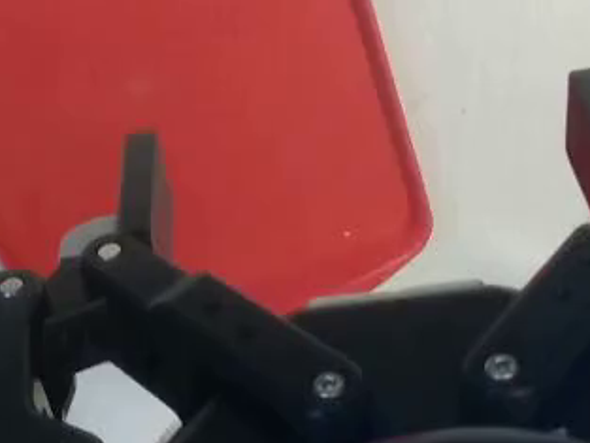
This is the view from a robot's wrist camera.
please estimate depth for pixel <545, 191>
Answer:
73.8 centimeters
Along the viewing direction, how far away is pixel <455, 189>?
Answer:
72.7 centimeters
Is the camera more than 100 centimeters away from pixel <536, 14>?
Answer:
nope
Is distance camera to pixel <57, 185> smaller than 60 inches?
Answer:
yep
